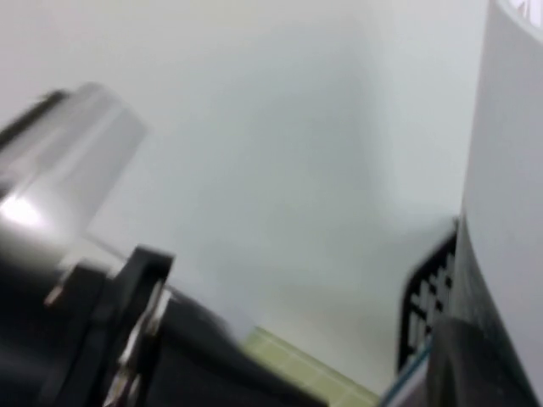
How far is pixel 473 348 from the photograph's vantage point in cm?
9.5

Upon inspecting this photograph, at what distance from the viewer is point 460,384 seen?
85 millimetres

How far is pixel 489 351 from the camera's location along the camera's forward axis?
0.310ft

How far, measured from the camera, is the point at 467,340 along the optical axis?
98 millimetres

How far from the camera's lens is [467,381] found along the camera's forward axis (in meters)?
0.09
